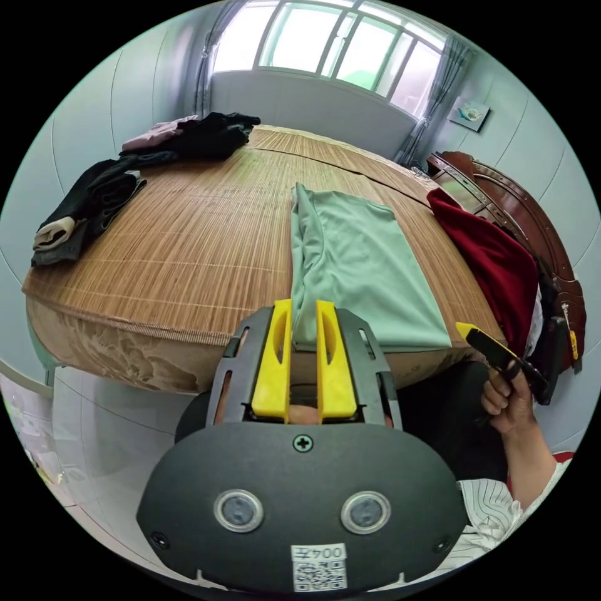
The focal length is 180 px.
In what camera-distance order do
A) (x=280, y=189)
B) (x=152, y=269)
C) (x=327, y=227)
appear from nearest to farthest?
(x=152, y=269) → (x=327, y=227) → (x=280, y=189)

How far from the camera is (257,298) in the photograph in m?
0.261

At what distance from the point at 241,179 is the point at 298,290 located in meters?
0.451

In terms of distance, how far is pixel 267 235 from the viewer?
339 millimetres

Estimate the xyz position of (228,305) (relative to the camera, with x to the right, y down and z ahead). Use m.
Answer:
(-0.108, -0.001, 0.245)

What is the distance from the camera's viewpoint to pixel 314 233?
1.058ft

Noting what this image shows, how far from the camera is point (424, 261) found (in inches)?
18.07

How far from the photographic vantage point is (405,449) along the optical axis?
0.041 metres

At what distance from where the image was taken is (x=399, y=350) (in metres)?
0.272

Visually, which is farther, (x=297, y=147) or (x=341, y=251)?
(x=297, y=147)

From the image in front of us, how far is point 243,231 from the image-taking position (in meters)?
0.329

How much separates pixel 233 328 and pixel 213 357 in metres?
0.051

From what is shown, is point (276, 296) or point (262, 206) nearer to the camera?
point (276, 296)

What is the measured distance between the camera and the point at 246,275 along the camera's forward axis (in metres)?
0.278

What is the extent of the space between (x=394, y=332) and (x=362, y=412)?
0.247 meters

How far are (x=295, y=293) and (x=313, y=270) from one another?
4.8 cm

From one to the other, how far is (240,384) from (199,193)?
1.735 feet

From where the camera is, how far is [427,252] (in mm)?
497

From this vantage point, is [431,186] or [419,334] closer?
[419,334]

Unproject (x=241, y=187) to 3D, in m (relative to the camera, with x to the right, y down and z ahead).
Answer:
(-0.175, -0.341, 0.424)

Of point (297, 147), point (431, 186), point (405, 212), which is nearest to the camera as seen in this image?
point (405, 212)

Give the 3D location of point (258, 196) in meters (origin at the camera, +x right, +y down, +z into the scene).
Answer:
(-0.117, -0.290, 0.409)

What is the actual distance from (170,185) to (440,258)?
94.4 cm
